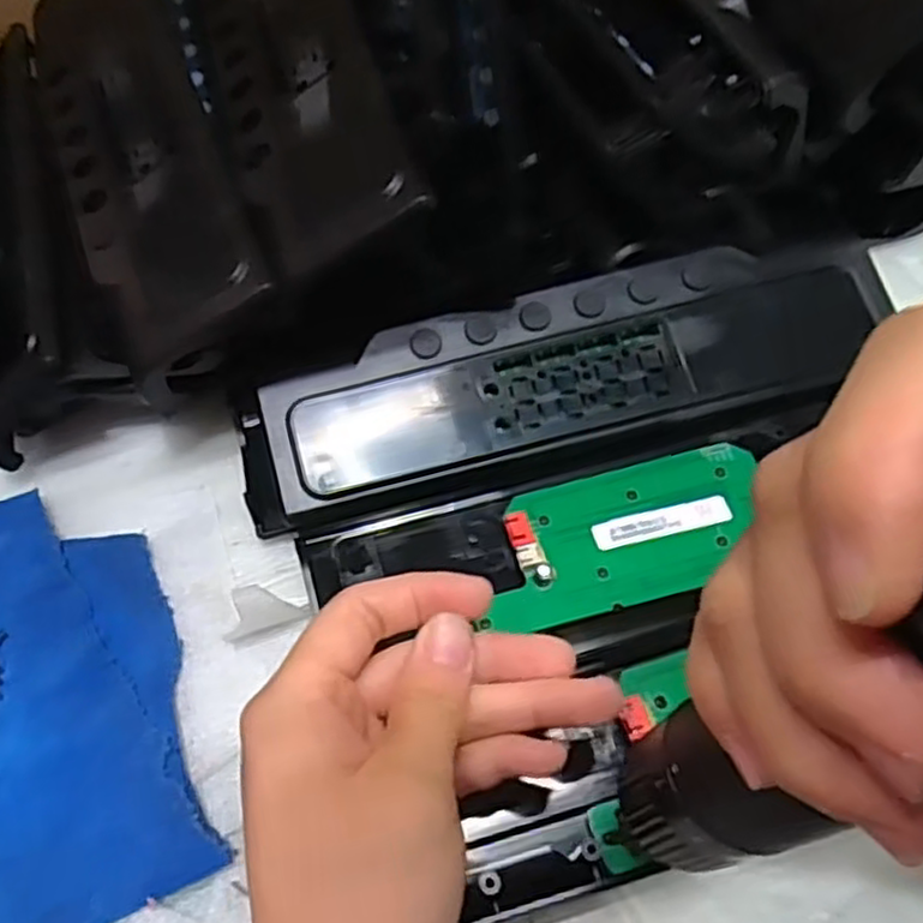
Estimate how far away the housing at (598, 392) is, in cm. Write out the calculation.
Edges: (243, 455), (886, 292)
Actual size ≈ 25.8 cm
Apparent size = √((886 − 243)² + (455 − 292)²) = 663 px
Focal length ≈ 830 px
Distance = focal length × actual size / apparent size = 830 × 25.8 / 663 = 32.3 cm
